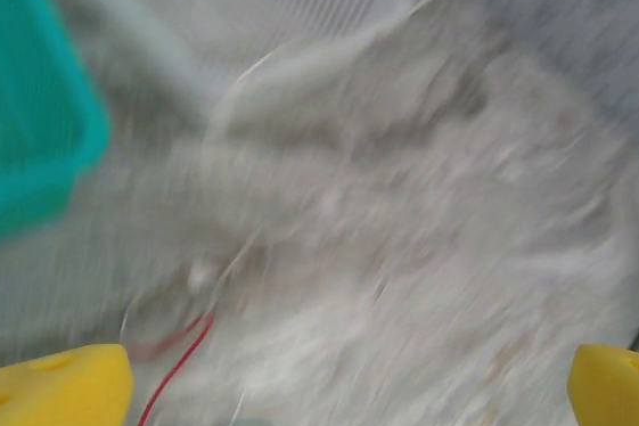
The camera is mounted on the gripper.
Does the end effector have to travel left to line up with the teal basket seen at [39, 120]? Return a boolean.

true

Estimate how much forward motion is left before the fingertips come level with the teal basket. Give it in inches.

10.7

